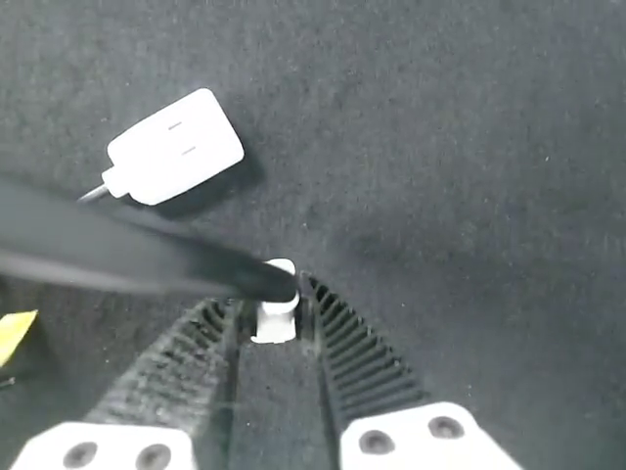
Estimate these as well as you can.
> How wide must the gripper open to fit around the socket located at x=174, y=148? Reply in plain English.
That'd be about 3 cm.
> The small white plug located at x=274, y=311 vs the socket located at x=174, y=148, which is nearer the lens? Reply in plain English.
That would be the small white plug.
